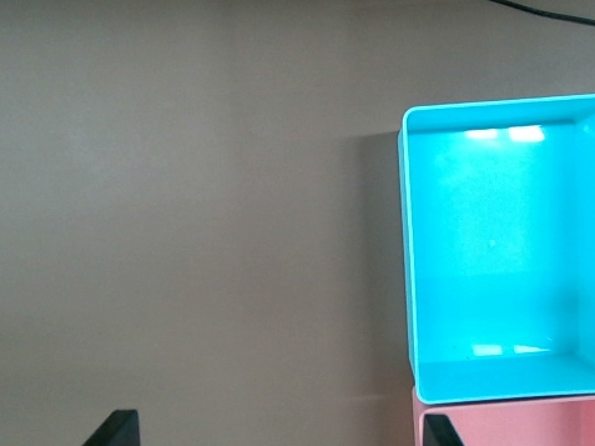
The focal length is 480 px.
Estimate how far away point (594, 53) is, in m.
0.579
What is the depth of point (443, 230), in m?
0.605
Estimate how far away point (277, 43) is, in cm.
58.5
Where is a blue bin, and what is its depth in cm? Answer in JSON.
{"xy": [518, 186], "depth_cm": 59.8}
